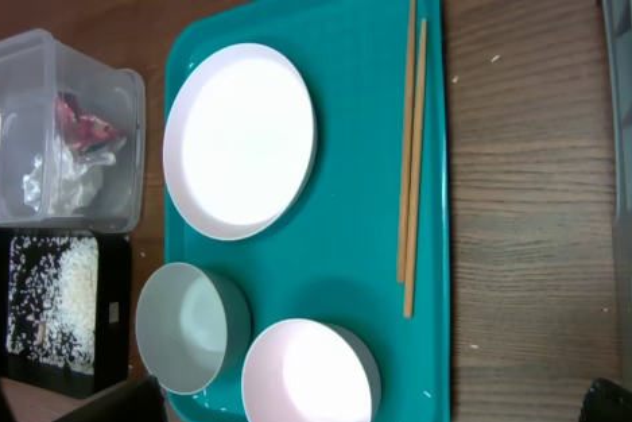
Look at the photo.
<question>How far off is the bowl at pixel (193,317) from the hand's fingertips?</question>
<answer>15.9 inches</answer>
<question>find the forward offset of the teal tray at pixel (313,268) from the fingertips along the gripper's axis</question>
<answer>10.8 inches</answer>
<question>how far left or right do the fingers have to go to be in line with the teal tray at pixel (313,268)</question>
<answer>2.1 inches to the left</answer>
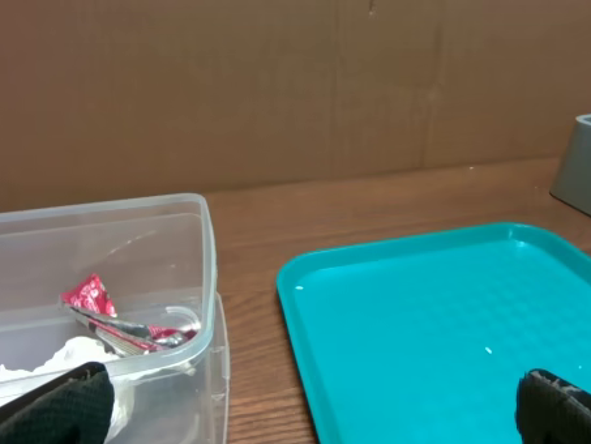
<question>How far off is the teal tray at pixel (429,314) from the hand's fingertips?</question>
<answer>11.4 inches</answer>
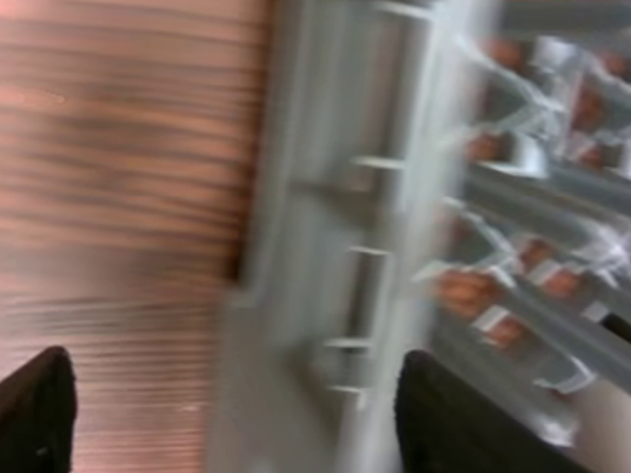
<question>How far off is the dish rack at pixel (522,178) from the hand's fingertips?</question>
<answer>6.3 inches</answer>
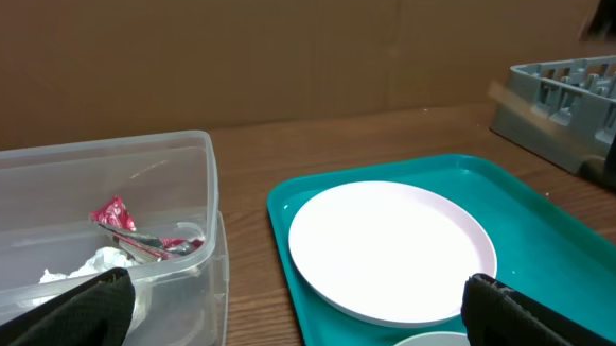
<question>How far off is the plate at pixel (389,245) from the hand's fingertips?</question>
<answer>10.3 inches</answer>
